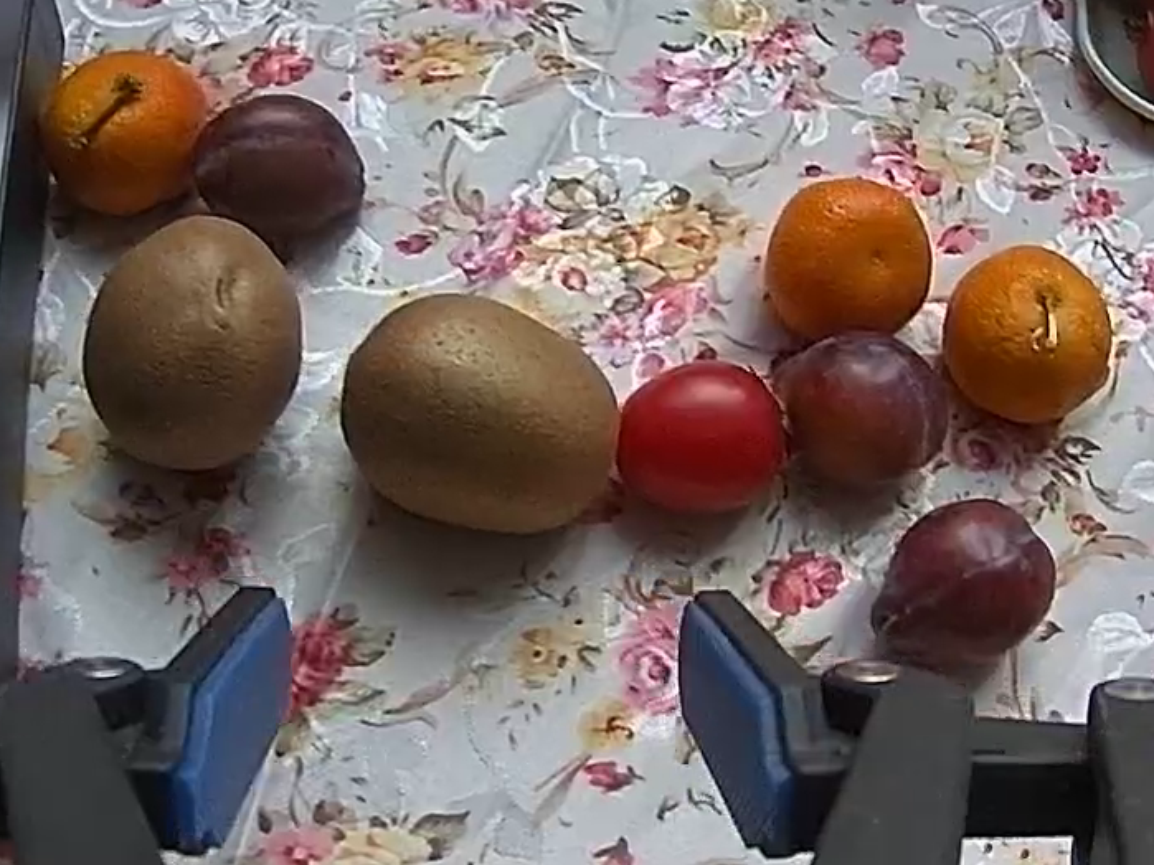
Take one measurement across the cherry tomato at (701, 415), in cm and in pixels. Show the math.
True size ≈ 3.3 cm
Edge pixels: (701, 360), (701, 515)
Size in the image = 515 − 360 = 155 px
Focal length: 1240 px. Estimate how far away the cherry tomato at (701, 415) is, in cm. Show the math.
Depth = focal length × true size ÷ size in the image = 1240 × 3.3 ÷ 155 = 26.4 cm
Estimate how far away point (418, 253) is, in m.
0.30
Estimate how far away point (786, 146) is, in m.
0.32
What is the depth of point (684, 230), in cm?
30.6
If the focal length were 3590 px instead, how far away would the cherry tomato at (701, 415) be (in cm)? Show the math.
Depth = focal length × true size ÷ size in the image = 3590 × 3.3 ÷ 155 = 76.4 cm
